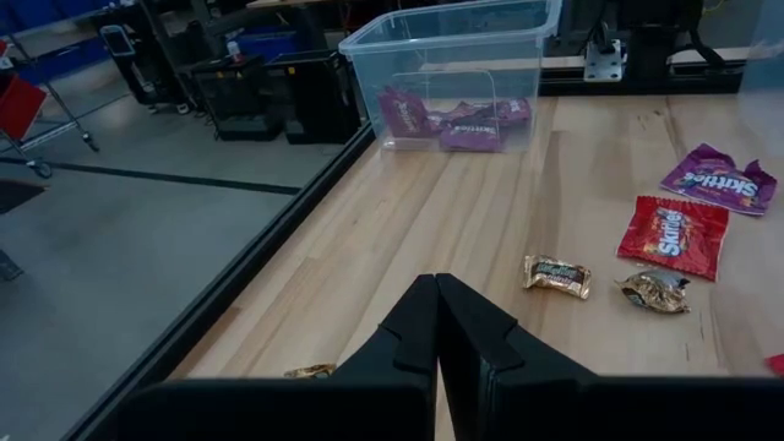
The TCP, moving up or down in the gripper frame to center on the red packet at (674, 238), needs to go 6.8 centimetres down.
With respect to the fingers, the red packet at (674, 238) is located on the right.
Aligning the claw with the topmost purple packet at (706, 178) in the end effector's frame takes 29.8 centimetres right and 3.5 centimetres down.
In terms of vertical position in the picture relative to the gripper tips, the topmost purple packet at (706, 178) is further up.
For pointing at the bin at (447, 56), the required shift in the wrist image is up.
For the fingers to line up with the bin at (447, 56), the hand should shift 4.9 centimetres right.
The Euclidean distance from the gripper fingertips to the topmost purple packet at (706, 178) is 41.5 centimetres.
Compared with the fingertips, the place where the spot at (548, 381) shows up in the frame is lower.
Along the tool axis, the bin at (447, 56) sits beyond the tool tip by 39.1 centimetres.
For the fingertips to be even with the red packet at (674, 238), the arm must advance 20.9 centimetres.
